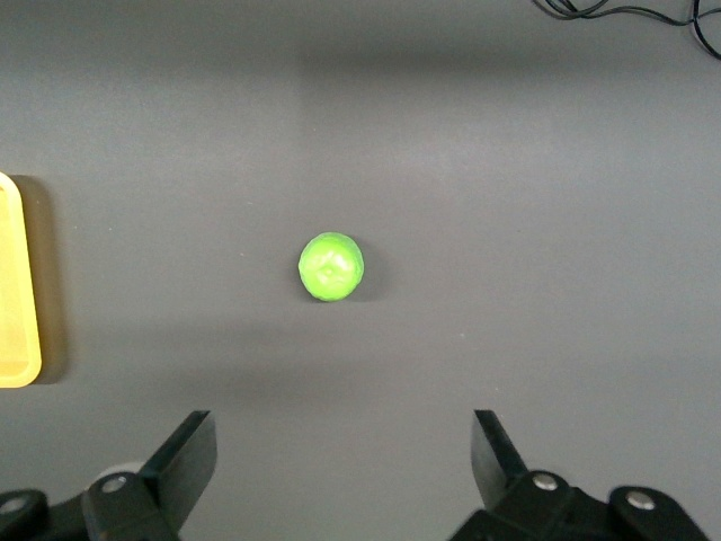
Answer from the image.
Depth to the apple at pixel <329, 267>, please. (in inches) 17.8
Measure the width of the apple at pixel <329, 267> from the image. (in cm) 7.3
